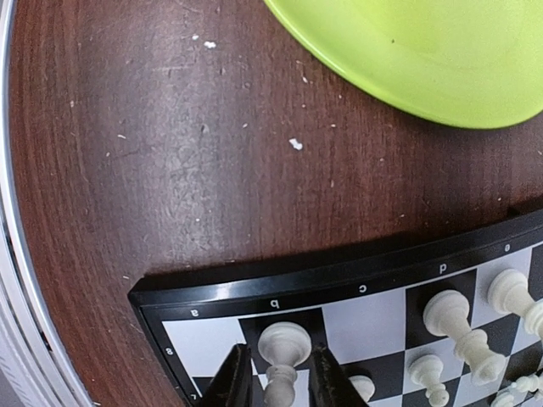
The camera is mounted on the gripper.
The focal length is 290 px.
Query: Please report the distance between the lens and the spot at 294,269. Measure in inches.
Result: Roughly 3.9 inches.
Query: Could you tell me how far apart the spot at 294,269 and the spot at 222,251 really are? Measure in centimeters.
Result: Roughly 3.2 centimeters.
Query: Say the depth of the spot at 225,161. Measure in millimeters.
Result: Depth: 105 millimeters.
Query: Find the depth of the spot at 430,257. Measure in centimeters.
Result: Its depth is about 9.1 centimeters.
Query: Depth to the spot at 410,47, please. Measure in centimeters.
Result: 8.7 centimeters, roughly.
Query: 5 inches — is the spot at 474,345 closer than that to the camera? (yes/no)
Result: Yes.
